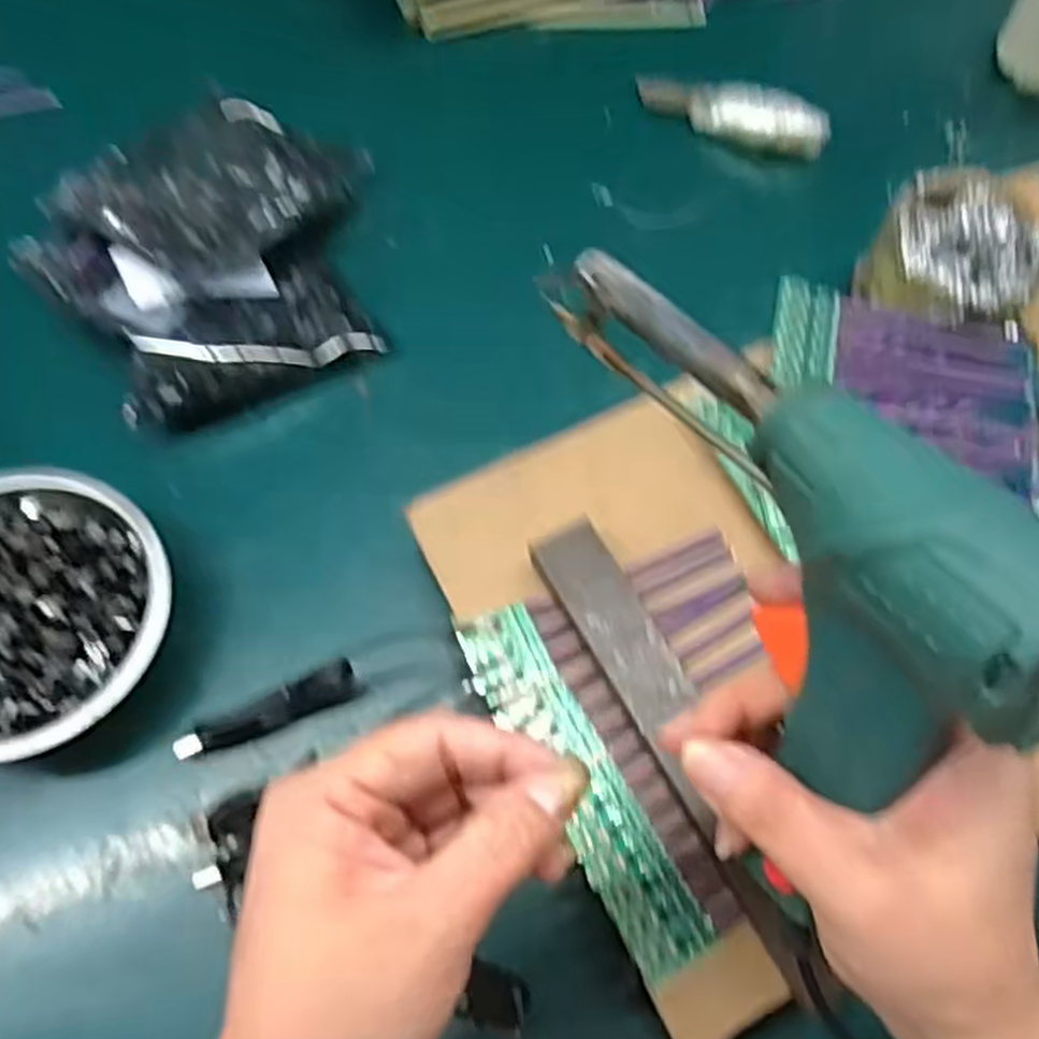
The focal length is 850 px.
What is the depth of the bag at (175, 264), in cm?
45.6
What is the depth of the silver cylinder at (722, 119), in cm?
52.0
